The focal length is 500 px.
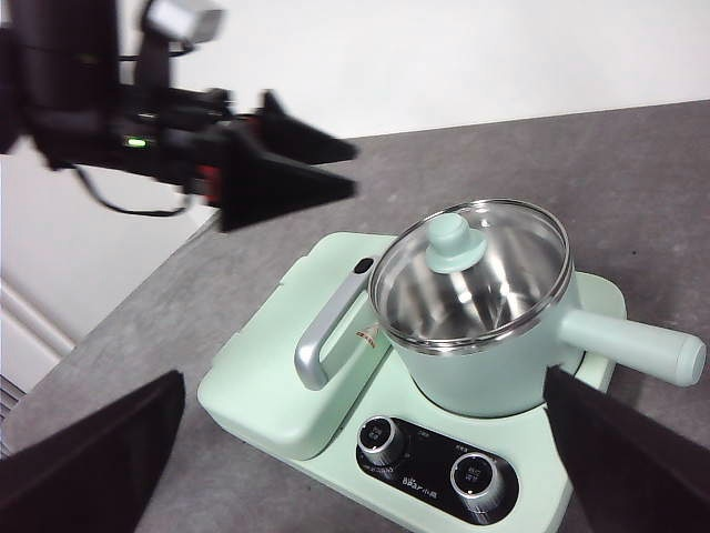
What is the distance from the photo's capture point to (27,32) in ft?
0.864

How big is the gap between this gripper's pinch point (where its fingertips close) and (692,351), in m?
0.252

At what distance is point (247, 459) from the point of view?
52.6 centimetres

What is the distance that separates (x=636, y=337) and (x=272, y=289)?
20.77 inches

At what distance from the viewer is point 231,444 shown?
21.64 inches

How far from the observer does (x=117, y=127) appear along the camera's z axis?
0.970 ft

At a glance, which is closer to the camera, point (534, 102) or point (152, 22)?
point (152, 22)

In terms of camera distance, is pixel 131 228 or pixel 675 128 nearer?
pixel 675 128

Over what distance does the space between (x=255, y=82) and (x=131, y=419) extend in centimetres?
107.6

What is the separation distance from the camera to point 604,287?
16.60 inches

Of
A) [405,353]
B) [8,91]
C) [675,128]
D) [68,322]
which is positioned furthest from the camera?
[68,322]

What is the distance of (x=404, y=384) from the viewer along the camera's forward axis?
17.50 inches

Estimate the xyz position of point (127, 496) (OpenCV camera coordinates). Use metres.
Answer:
(-0.046, 0.045, 0.098)

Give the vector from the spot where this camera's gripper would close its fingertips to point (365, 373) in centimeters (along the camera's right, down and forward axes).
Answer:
(0.1, 7.0, 33.3)

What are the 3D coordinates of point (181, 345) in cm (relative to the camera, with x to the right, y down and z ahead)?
(-26.5, 11.8, 73.0)

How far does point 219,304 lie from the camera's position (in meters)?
0.771

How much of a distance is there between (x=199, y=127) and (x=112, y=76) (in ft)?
0.176

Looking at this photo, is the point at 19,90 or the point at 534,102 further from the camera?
the point at 534,102

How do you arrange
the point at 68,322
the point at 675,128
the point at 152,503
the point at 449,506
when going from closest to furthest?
the point at 449,506 < the point at 152,503 < the point at 675,128 < the point at 68,322

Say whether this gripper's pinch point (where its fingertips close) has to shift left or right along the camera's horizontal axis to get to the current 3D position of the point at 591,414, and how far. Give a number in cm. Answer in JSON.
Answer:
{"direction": "right", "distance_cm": 4.3}

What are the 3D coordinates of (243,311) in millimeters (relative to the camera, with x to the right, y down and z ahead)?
(-176, 68, 731)

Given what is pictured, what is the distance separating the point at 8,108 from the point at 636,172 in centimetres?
61.2

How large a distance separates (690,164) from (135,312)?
83.8cm

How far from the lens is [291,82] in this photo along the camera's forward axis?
3.342ft

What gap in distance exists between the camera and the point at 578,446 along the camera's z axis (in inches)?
4.12

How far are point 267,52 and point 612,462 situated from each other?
1035 millimetres

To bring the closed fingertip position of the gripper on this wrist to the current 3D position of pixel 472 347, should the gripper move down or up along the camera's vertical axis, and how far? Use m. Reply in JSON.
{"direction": "down", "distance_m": 0.026}
